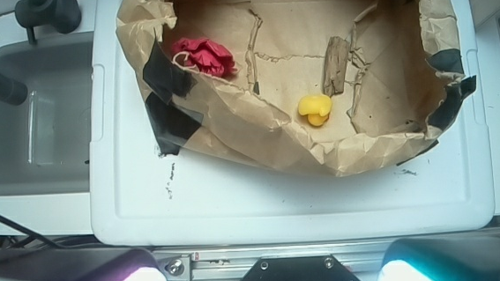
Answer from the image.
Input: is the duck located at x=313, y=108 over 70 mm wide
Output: no
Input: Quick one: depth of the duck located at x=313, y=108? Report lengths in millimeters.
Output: approximately 282 mm
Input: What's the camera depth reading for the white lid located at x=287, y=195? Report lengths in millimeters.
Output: approximately 296 mm
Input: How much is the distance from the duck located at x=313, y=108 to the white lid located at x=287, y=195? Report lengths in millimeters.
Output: approximately 91 mm
